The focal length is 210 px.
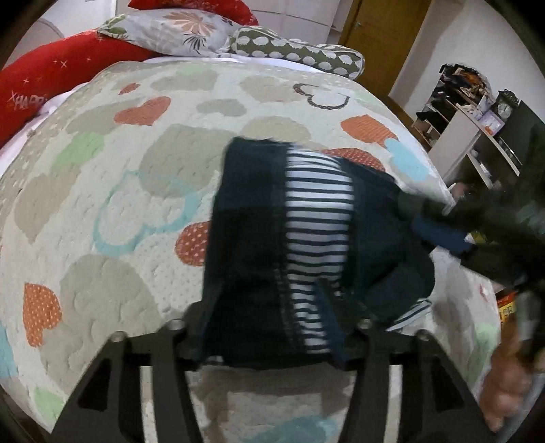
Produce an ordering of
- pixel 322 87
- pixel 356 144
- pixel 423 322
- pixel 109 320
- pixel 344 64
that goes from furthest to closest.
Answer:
pixel 344 64
pixel 322 87
pixel 356 144
pixel 423 322
pixel 109 320

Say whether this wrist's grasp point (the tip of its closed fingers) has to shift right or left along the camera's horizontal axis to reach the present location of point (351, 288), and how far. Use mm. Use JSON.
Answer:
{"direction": "right", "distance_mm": 45}

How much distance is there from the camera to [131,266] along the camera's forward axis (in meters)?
0.122

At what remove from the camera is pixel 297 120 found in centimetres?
26.4

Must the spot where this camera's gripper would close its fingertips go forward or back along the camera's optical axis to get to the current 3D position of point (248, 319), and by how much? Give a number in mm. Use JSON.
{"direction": "back", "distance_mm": 34}

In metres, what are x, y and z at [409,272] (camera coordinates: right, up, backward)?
(0.085, -0.026, -0.106)

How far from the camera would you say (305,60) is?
46.8 cm

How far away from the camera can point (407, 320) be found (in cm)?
11.4

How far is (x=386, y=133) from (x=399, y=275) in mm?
301

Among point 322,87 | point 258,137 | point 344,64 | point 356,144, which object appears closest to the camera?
point 258,137

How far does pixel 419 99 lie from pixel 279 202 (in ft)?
9.611

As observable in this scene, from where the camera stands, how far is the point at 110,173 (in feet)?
0.526

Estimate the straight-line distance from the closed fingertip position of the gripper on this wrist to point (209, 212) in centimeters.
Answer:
7.3

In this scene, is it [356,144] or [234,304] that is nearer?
[234,304]

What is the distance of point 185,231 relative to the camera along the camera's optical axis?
145 millimetres

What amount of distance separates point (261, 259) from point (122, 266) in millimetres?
101

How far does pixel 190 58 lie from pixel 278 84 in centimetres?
31.2

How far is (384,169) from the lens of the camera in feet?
0.781

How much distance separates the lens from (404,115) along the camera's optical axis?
2.010 metres

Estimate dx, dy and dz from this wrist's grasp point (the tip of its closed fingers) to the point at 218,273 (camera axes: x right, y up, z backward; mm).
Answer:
(-29, 11, 19)

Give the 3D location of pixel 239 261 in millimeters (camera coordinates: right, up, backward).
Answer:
(-16, -17, -110)

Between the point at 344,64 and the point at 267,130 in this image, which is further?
the point at 344,64

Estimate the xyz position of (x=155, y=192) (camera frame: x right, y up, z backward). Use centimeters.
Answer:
(-9.8, 3.2, -15.9)

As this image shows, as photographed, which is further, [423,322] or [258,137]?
[258,137]

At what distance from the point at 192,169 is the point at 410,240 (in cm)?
18.5

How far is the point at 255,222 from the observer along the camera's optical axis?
0.370ft

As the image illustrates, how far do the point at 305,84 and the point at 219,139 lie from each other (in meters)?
0.270
